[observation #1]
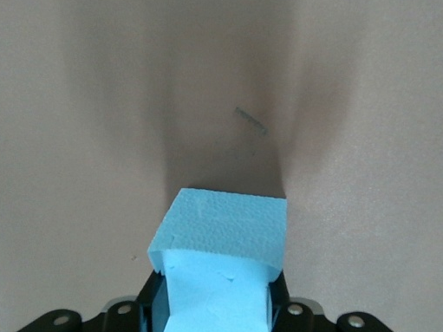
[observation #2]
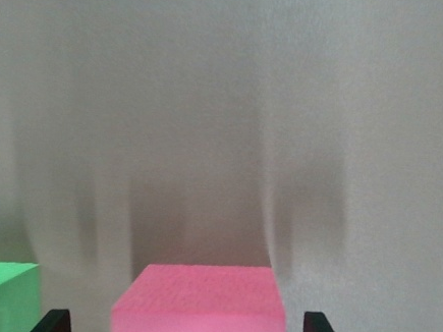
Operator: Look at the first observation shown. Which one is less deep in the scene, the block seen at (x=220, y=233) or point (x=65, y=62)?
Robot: block seen at (x=220, y=233)
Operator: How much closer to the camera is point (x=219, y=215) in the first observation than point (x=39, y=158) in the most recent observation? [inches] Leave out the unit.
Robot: 1.0
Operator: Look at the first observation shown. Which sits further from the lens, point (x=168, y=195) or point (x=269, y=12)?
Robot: point (x=168, y=195)
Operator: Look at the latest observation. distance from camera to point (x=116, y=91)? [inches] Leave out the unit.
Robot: 7.4
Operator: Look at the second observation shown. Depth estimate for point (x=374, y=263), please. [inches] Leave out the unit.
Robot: 7.3
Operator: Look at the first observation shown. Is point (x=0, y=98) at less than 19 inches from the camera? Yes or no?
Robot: yes
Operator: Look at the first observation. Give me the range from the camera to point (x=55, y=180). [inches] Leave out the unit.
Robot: 8.3
